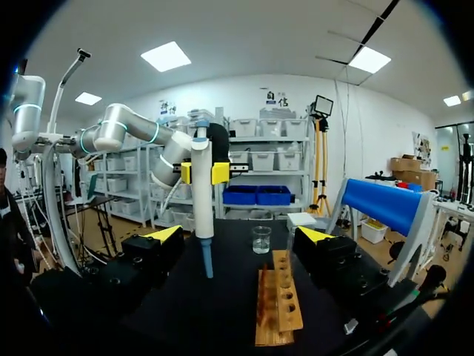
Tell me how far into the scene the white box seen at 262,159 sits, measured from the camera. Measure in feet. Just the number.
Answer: 6.0
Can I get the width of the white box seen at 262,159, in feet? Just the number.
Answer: 0.8
